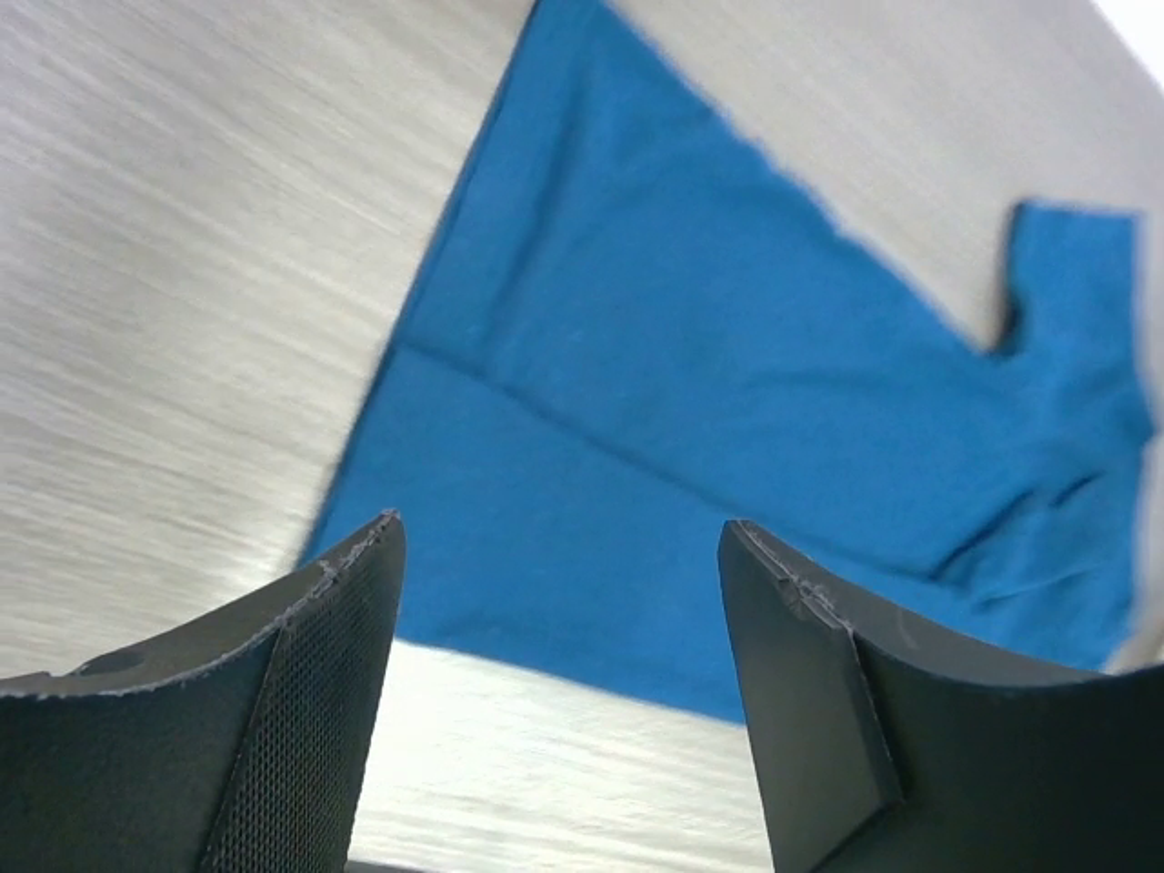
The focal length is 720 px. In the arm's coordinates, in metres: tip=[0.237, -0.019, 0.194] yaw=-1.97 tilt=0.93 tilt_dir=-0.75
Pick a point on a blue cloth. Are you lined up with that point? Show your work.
Blue cloth: at (644, 353)
Spot straight below the gripper: (394, 471)
Error right in the image ≈ 0.128 m
Error up in the image ≈ 0.057 m
Image right, in the arm's axes = (cos(yaw), sin(yaw)) = (cos(-1.97), sin(-1.97)) = (-0.389, -0.921)
Image up, in the arm's axes = (-sin(yaw), cos(yaw)) = (0.921, -0.389)
Move = error right × image right + error up × image up = 0.128 × (-0.389, -0.921) + 0.057 × (0.921, -0.389) = (0.003, -0.140) m
New position = tip + move = (0.237, -0.019) + (0.003, -0.140) = (0.240, -0.159) m
Distance to move = √(0.003² + (-0.140)²) = 0.140 m
Lined up (within 0.02 m)? 0.140 ≥ 0.02, so no
